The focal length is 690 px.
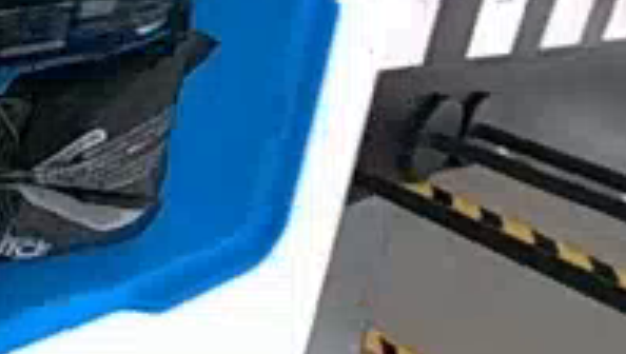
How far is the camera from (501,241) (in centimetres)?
157.7

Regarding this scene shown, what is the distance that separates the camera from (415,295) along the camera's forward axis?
2618 mm

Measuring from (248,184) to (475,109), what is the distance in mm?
2537

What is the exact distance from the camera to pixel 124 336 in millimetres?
366

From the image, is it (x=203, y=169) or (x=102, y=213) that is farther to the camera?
(x=203, y=169)

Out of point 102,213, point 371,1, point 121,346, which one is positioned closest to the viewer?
point 102,213

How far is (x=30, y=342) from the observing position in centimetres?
21.6

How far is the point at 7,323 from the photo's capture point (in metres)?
0.208

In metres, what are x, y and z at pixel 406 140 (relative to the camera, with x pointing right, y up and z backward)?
(0.312, 0.125, -2.412)

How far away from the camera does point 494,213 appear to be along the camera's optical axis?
8.131ft

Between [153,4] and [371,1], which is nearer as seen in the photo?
[153,4]

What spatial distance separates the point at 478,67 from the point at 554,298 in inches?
35.08

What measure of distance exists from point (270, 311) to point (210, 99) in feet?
0.762

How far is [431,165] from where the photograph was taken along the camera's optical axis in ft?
8.457

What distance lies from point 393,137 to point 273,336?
1.852 meters

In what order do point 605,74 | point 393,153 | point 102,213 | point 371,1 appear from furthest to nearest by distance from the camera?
point 605,74, point 393,153, point 371,1, point 102,213

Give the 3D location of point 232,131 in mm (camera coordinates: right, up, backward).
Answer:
(-35, 19, -290)

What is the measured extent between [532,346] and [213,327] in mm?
2152

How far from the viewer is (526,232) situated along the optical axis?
238.5 cm

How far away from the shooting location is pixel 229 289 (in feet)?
1.413

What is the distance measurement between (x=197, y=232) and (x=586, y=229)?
243.0 centimetres

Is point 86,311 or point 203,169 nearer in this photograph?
point 86,311

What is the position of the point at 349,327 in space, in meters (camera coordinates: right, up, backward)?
(0.129, -0.571, -2.628)
